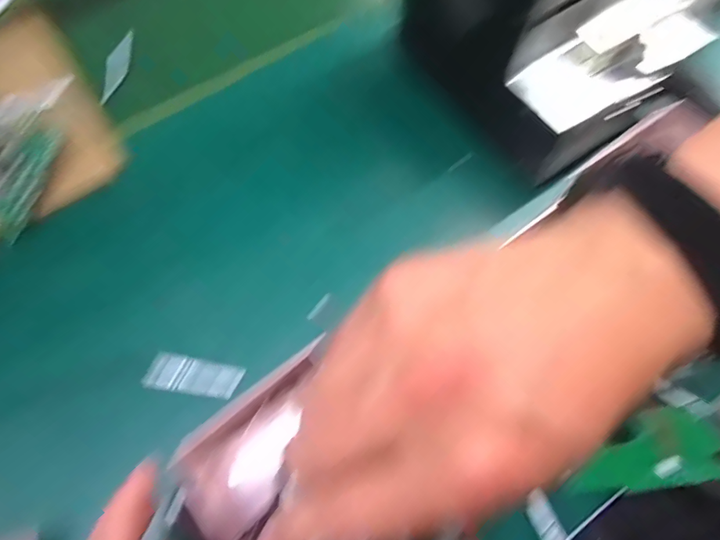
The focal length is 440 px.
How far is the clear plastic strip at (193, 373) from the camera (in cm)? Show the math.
Edges: (148, 368), (239, 382)
Physical size ≈ 6.4 cm
Size in the image = √((239 - 148)² + (382 - 368)²) = 92 px
Distance from the camera = focal length · physical size / size in the image = 440 · 6.4 / 92 = 30.6 cm
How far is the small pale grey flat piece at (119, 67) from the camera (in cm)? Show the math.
Edges: (131, 29), (102, 105)
Physical size ≈ 7.6 cm
Size in the image = √((131 - 102)² + (105 - 29)²) = 81 px
Distance from the camera = focal length · physical size / size in the image = 440 · 7.6 / 81 = 41.3 cm
